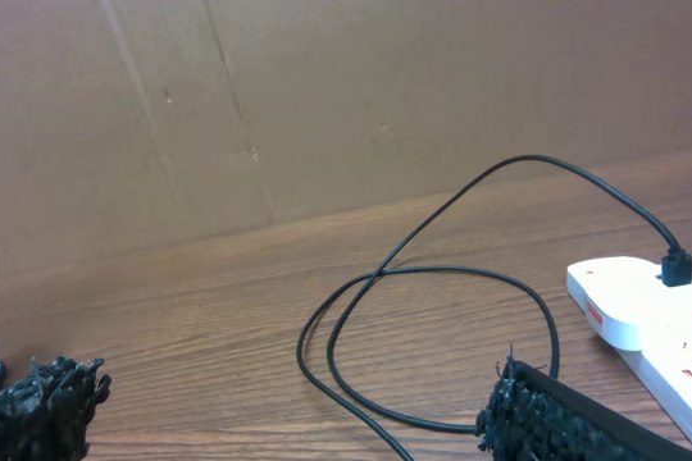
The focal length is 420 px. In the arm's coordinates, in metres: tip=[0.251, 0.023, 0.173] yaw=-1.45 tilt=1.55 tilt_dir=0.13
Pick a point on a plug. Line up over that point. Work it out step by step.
Plug: pixel (678, 266)
Spot straight below the gripper: below the picture
Gap right in the picture ≈ 0.212 m
Gap up in the picture ≈ 0.153 m
Picture right, in the arm's axes = (cos(yaw), sin(yaw)) = (cos(-1.45), sin(-1.45)) = (0.121, -0.993)
Picture up, in the arm's axes = (-sin(yaw), cos(yaw)) = (0.993, 0.121)
Move = gap right · picture right + gap up · picture up = 0.212 · (0.121, -0.993) + 0.153 · (0.993, 0.121) = (0.178, -0.192) m
Goal = tip + move = (0.251, 0.023) + (0.178, -0.192) = (0.429, -0.169) m
Distance to move = √(0.178² + (-0.192)²) = 0.262 m
Already lined up (within 0.02 m)? 0.262 ≥ 0.02, so no
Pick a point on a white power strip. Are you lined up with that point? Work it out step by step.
White power strip: pixel (650, 318)
Spot straight below the gripper: below the picture
Gap right in the picture ≈ 0.189 m
Gap up in the picture ≈ 0.139 m
Picture right, in the arm's axes = (cos(yaw), sin(yaw)) = (cos(-1.45), sin(-1.45)) = (0.121, -0.993)
Picture up, in the arm's axes = (-sin(yaw), cos(yaw)) = (0.993, 0.121)
Move = gap right · picture right + gap up · picture up = 0.189 · (0.121, -0.993) + 0.139 · (0.993, 0.121) = (0.161, -0.171) m
Goal = tip + move = (0.251, 0.023) + (0.161, -0.171) = (0.412, -0.148) m
Distance to move = √(0.161² + (-0.171)²) = 0.235 m
Lined up (within 0.02 m)? 0.235 ≥ 0.02, so no
